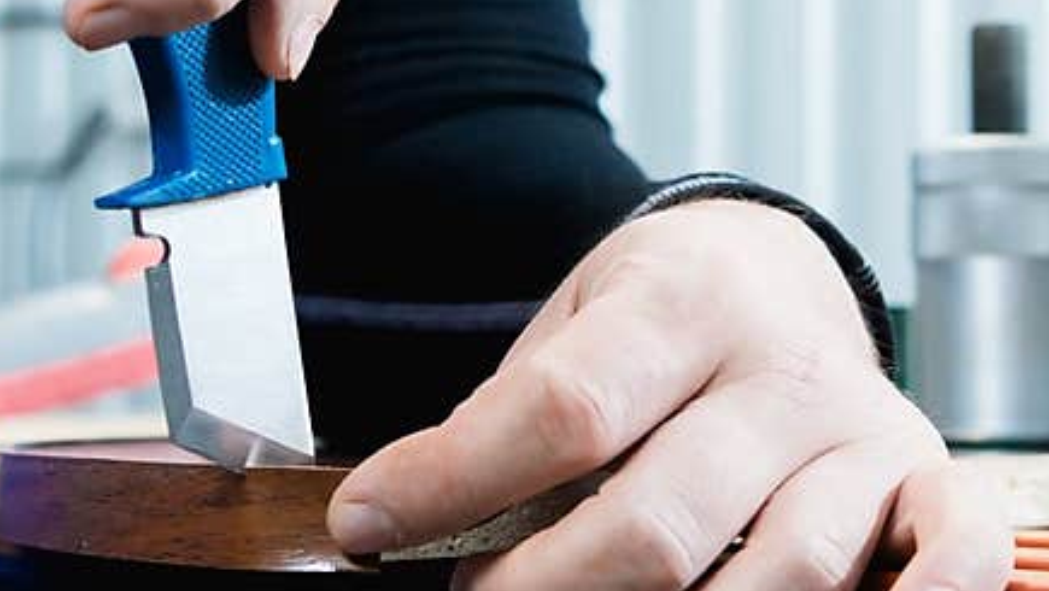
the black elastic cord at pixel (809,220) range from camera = 0.895 m
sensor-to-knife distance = 0.766 m
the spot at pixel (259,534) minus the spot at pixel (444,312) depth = -0.302 m
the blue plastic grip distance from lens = 0.761 m
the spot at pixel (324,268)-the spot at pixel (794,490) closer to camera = The spot at pixel (794,490)
